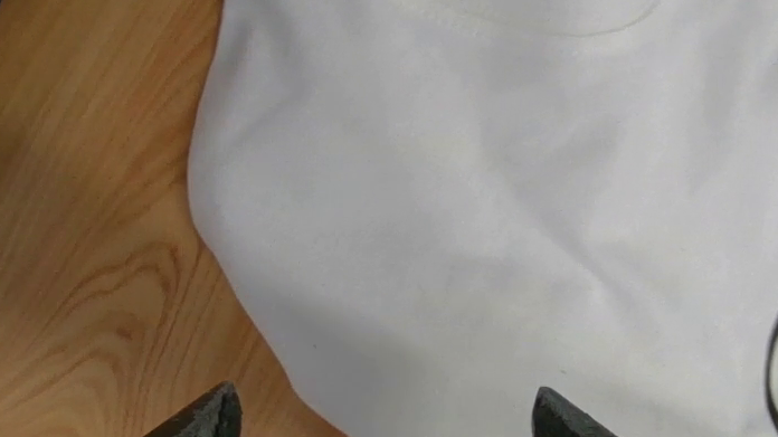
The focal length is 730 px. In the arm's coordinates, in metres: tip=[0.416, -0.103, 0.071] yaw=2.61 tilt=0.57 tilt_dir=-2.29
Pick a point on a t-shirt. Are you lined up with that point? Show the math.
T-shirt: pixel (654, 162)
Where the gripper would land: (361, 315)
Error right in the picture ≈ 0.083 m
Error up in the picture ≈ 0.042 m
Picture right, in the arm's axes = (cos(yaw), sin(yaw)) = (cos(2.61), sin(2.61)) = (-0.862, 0.507)
Picture up, in the arm's axes = (-sin(yaw), cos(yaw)) = (-0.507, -0.862)
Move = error right * picture right + error up * picture up = 0.083 * (-0.862, 0.507) + 0.042 * (-0.507, -0.862) = (-0.093, 0.006) m
Goal = tip + move = (0.416, -0.103) + (-0.093, 0.006) = (0.323, -0.097) m
Distance to move = sqrt((-0.093)^2 + 0.006^2) = 0.093 m
Lined up (within 0.02 m)? 0.093 >= 0.02, so no
